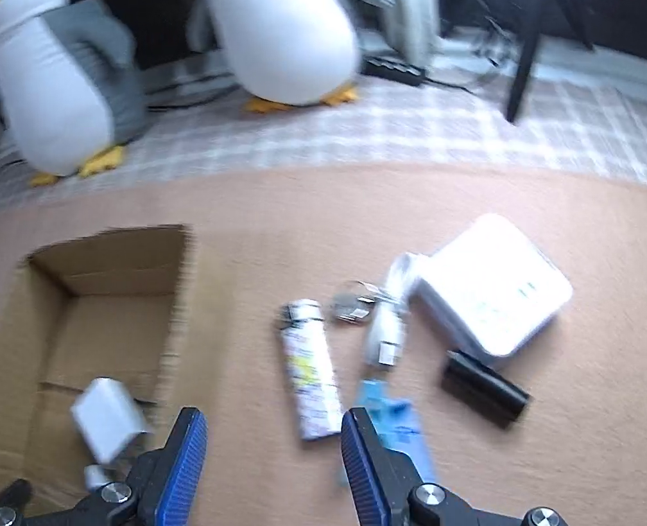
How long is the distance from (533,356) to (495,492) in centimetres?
7.9

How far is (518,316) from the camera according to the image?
0.625 feet

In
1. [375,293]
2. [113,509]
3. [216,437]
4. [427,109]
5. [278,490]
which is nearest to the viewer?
[113,509]

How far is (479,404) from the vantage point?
0.193m

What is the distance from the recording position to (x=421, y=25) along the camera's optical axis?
331 mm

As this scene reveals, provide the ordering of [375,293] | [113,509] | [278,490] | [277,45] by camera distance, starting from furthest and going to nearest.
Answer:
[277,45], [375,293], [278,490], [113,509]

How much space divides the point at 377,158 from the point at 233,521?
10.58 inches

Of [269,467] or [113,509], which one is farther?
[269,467]

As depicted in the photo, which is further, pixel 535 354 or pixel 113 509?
pixel 535 354

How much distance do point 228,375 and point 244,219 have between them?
0.388ft

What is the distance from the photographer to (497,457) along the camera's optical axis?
176mm

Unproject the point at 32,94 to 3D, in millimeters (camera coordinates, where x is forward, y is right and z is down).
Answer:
(300, -287, -188)

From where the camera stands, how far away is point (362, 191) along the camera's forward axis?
28.5 cm

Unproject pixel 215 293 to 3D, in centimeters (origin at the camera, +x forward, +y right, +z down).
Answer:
(22.4, -6.2, 1.7)

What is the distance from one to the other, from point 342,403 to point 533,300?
12.0 cm

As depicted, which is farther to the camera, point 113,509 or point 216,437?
point 216,437

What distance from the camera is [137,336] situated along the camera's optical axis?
0.804 ft

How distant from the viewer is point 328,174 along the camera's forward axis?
300mm

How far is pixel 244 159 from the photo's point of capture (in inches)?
13.07

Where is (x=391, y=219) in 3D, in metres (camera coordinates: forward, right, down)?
(0.266, 0.046, -0.030)

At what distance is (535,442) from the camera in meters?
0.175

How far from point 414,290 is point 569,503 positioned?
0.156 meters

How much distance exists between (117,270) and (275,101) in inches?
8.29
